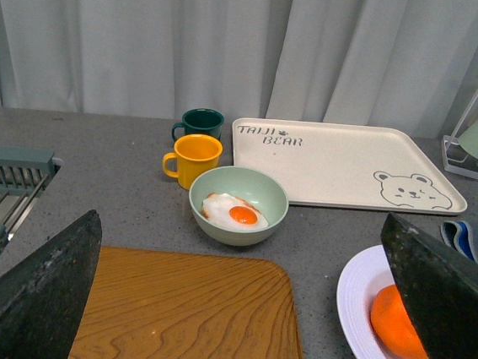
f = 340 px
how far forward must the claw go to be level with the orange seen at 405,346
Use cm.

10.1

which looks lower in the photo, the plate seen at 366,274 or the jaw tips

the plate seen at 366,274

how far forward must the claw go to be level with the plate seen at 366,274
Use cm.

19.0

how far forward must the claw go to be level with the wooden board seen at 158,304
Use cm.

15.5

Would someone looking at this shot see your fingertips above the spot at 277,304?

yes

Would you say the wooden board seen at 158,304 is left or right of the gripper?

left

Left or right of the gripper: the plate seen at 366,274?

right

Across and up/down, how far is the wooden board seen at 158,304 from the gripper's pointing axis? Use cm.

left: 6.2 / down: 24.4

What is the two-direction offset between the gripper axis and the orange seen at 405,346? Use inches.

right: 6.8 / down: 9.2

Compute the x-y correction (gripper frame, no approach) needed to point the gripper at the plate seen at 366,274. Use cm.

right: 17.3 / down: 23.9

